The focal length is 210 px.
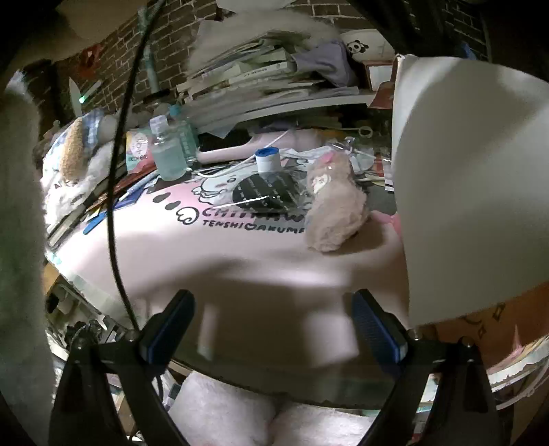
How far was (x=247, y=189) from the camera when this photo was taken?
0.654 feet

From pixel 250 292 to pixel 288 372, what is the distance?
60 mm

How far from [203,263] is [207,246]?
0.020 m

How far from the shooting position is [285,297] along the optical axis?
13.1cm

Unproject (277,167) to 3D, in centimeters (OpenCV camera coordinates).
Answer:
(0.3, -7.6, 23.9)

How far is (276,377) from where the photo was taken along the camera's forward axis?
9.3 cm

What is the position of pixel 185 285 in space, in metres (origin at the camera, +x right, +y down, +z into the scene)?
(-0.068, 0.041, 0.148)

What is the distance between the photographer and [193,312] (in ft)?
0.355

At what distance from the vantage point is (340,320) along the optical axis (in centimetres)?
11.2

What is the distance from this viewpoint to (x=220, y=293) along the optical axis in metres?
0.140

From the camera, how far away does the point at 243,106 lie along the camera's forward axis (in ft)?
0.947

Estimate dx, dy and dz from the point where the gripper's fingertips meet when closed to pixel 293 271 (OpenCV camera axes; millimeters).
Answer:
(12, -9, 16)

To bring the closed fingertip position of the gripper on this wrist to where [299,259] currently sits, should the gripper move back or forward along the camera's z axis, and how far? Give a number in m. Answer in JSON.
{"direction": "forward", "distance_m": 0.024}

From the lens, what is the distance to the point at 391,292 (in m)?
0.119

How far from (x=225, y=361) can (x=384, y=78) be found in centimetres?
36.6

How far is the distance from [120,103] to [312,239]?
1.122m

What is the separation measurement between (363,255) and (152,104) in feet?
2.200

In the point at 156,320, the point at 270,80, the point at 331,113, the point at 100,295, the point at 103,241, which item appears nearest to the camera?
the point at 156,320

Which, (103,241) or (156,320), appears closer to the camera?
(156,320)

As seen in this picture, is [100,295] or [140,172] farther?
[140,172]

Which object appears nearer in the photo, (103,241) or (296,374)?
(296,374)

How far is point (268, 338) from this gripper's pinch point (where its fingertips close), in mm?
31

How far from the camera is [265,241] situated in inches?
6.76

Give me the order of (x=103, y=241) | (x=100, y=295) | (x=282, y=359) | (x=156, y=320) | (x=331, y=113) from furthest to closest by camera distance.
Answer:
(x=331, y=113) > (x=103, y=241) > (x=100, y=295) > (x=282, y=359) > (x=156, y=320)

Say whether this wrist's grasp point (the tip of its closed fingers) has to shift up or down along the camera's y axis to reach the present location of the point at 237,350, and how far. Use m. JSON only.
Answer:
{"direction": "down", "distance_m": 0.032}

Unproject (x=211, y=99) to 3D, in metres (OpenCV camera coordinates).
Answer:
(-0.112, -0.236, 0.307)

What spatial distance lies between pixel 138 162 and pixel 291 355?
405 mm
